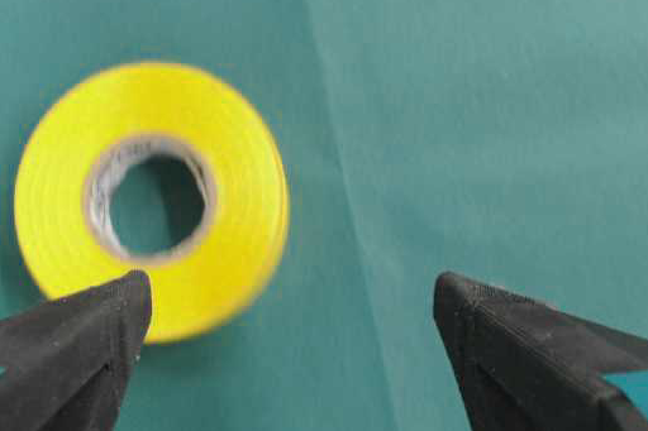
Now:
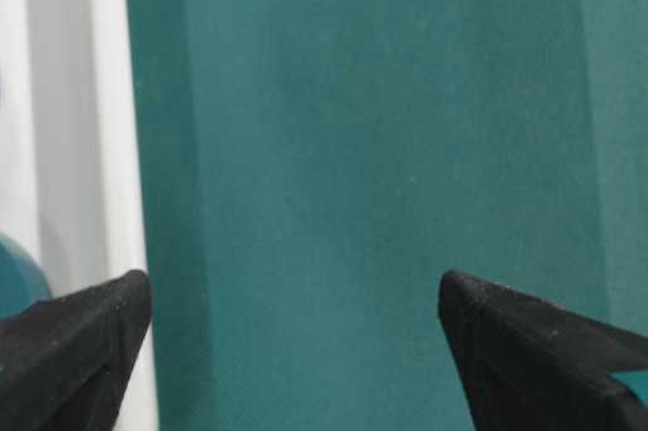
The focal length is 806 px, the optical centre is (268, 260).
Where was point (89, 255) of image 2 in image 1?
out of view
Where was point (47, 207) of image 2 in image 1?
out of view
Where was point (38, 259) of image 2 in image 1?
out of view
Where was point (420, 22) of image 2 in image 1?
out of view
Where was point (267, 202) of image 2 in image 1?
out of view
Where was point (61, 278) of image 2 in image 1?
out of view
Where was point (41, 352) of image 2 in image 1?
on the gripper
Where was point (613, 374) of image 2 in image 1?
on the gripper
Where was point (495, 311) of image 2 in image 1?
on the gripper
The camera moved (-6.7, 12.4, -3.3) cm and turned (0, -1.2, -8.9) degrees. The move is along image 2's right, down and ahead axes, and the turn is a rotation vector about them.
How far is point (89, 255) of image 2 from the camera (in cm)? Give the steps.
In image 1: out of view, so can't triangulate
Depth by eye ≈ 25.1 cm
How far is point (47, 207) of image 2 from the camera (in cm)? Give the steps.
In image 1: out of view, so can't triangulate
Depth by eye ≈ 25.4 cm
